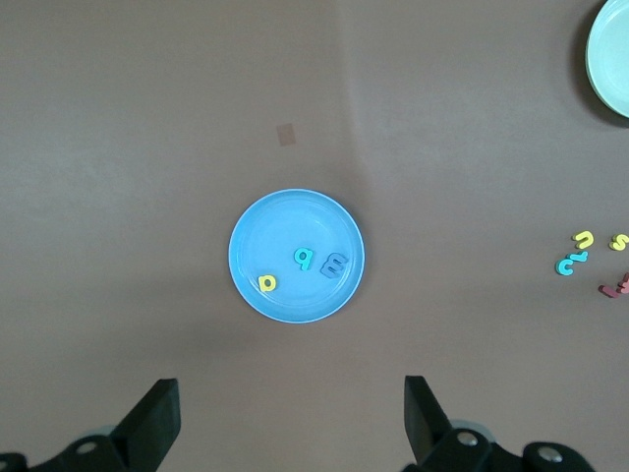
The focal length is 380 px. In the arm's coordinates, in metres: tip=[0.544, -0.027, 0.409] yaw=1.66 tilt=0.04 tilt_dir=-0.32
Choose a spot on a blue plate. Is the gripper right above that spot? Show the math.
Blue plate: at (296, 245)
Where the gripper would land: (315, 248)
Gap right in the picture ≈ -0.029 m
Gap up in the picture ≈ 0.005 m
Picture right, in the arm's axes = (cos(yaw), sin(yaw)) = (cos(1.66), sin(1.66)) = (-0.089, 0.996)
Picture up, in the arm's axes = (-sin(yaw), cos(yaw)) = (-0.996, -0.089)
Move = gap right × picture right + gap up × picture up = -0.029 × (-0.089, 0.996) + 0.005 × (-0.996, -0.089) = (-0.002, -0.029) m
New position = tip + move = (0.544, -0.027) + (-0.002, -0.029) = (0.542, -0.056) m
Distance to move = √((-0.002)² + (-0.029)²) = 0.029 m
Lined up (within 0.02 m)? 0.029 ≥ 0.02, so no
